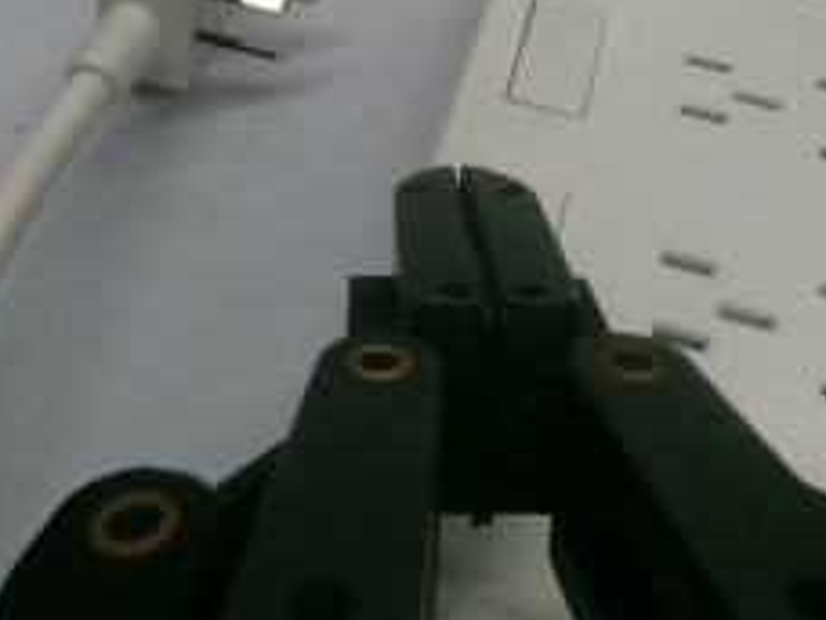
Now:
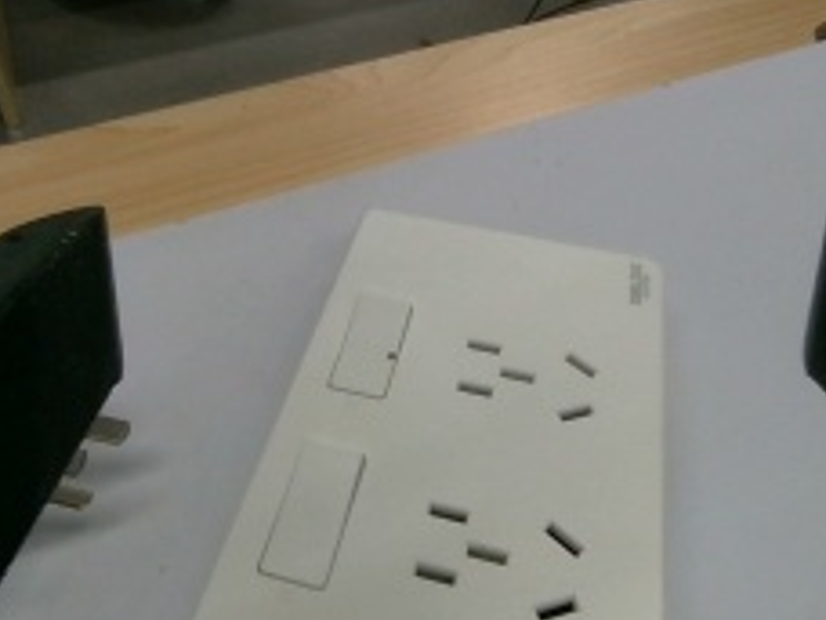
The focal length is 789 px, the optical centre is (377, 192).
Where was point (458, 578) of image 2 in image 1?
[729, 118]
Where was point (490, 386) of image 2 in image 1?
out of view
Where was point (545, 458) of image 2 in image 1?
[806, 24]
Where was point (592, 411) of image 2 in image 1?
out of view
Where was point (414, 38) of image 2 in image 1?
out of view
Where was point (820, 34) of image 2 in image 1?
out of view
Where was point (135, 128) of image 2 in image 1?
out of view
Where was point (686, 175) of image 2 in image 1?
out of view
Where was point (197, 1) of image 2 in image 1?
out of view
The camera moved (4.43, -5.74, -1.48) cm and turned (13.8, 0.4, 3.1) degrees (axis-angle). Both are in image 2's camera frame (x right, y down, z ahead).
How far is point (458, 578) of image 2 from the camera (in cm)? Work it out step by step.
Match in image 1: (729, 118)
Lens distortion: small
Without the rotation = (729, 118) rotated by (-13.8, -0.4, -3.1) degrees = (724, 290)
Parallax in y = 290 − 578 = -288 px
Pixels from centre = 290 − 192 = 98 px
Depth = (focal length × move down − pixels from centre × move ahead) ÷ parallax = (789 × (-5.74) − 98 × (-1.48)) ÷ (-288) = (-4528.86 − (-145.04)) ÷ (-288) = -4383.82 ÷ (-288) = 15.2 cm
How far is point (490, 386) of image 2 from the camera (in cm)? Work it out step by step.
Match in image 1: out of view, so can't triangulate
Depth ≈ 18.3 cm
